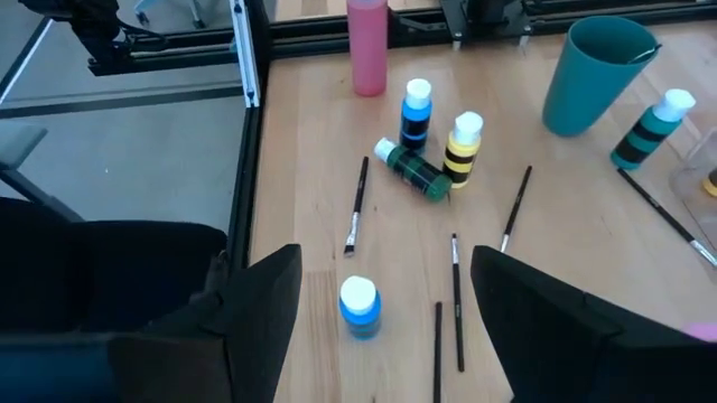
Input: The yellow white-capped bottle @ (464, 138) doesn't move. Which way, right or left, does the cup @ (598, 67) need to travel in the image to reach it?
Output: left
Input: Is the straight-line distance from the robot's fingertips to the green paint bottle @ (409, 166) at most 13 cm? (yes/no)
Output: no
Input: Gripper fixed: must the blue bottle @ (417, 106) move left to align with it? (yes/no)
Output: yes
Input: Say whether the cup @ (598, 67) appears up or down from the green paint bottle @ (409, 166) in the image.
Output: up
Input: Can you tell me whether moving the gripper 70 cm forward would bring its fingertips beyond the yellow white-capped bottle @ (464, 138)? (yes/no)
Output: yes
